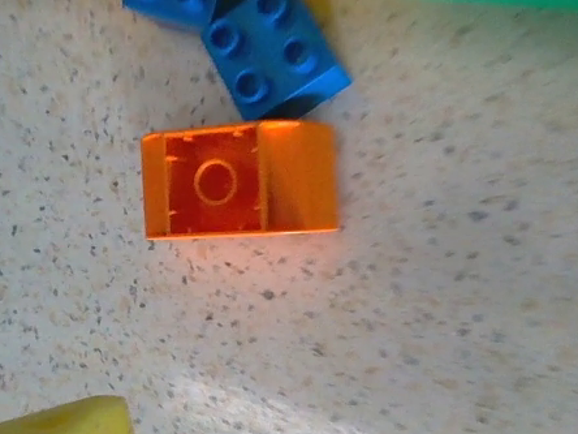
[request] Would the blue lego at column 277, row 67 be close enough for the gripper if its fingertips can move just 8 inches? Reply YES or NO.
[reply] YES
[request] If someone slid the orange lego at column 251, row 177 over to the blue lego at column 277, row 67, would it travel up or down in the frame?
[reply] up
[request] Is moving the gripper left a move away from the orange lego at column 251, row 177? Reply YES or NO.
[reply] NO
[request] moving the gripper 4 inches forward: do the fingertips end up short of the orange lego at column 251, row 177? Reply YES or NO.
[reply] NO
